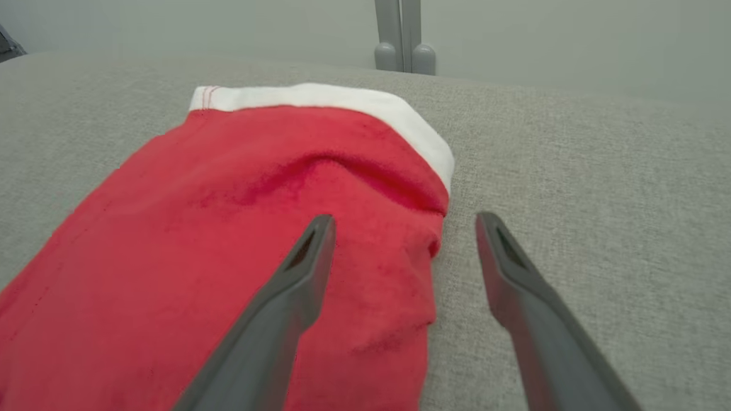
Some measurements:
Depth reading at the point at x=289, y=297? A rough figure will do.
Answer:
~81 mm
Out of the point at x=540, y=95 and the point at x=488, y=388, which is closer in?
Answer:
the point at x=488, y=388
I'd like to know the distance between the point at x=516, y=223 and the point at x=618, y=192. A rough figure will do.
Answer:
~61 mm
Depth to the point at x=516, y=223, please. A rough figure will do.
Answer:
~165 mm
Would you say the point at x=618, y=192 is behind the point at x=426, y=92, depth-wise, from the camera's view?
Answer:
no
How much distance separates the camera from the point at x=614, y=159? A rough figure will do.
Answer:
~189 mm
I want to know how far the point at x=289, y=297 is from the point at x=488, y=388. A rough figure will do.
Answer:
~85 mm
If I drew a straight line from the point at x=540, y=95 to the point at x=426, y=92, how long would it be? A rough figure will do.
Answer:
~88 mm
